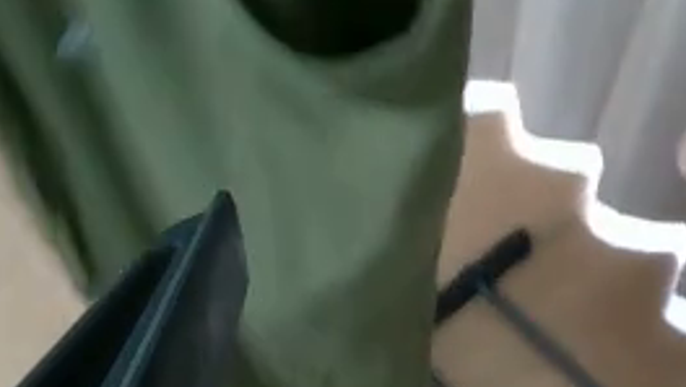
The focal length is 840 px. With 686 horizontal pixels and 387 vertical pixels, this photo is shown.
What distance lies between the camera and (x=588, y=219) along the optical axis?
1.23 m

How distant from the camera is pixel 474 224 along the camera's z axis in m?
1.25

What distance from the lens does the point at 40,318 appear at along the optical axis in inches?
51.45

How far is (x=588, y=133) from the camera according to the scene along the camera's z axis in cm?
119.8

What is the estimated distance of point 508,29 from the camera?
45.79 inches

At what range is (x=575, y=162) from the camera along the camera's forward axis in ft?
4.14

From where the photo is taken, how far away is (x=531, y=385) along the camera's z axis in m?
1.12

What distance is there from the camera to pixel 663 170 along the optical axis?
1086 millimetres

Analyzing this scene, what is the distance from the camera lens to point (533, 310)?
1.16 meters
